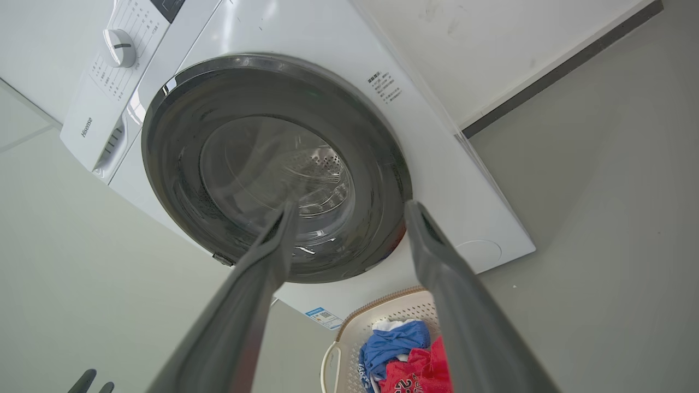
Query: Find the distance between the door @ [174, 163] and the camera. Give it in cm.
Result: About 48.4 cm from the camera.
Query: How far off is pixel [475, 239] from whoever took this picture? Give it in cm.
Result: Looks like 54.6 cm.
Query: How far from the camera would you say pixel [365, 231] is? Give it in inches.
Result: Estimated at 20.2 in.
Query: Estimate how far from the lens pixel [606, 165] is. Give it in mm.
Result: Its depth is about 583 mm.
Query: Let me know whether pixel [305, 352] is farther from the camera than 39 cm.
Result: Yes
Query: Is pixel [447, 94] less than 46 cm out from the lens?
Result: No
